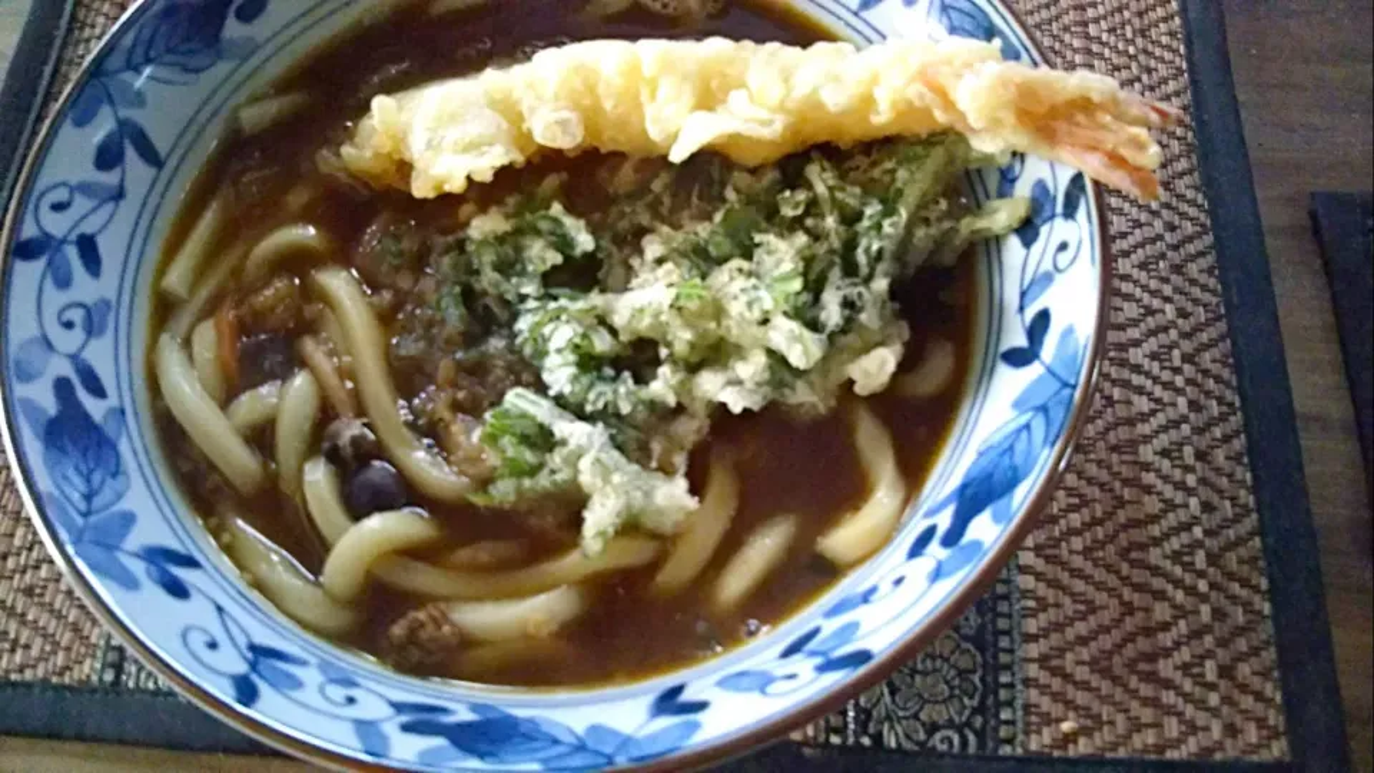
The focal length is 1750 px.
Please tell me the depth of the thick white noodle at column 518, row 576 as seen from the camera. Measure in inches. approx. 13.0 inches
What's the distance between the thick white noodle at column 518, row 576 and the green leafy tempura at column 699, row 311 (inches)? approx. 2.4 inches
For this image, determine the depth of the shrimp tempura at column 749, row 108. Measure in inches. approx. 13.2 inches
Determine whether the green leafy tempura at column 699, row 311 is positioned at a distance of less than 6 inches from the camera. nope
